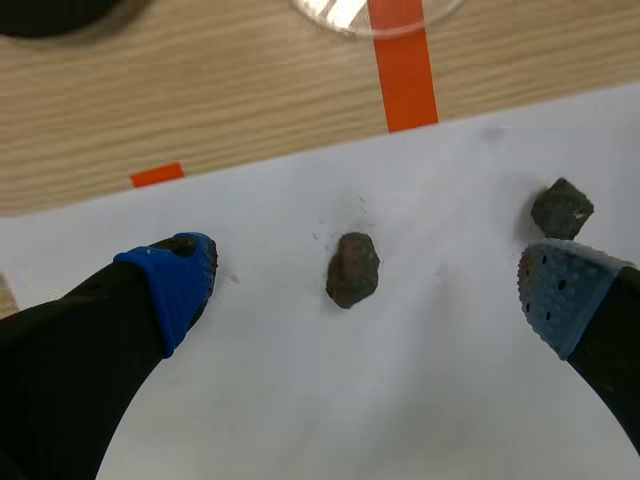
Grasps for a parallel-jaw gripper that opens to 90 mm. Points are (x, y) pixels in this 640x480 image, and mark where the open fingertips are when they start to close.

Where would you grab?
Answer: [[305, 255], [398, 282]]

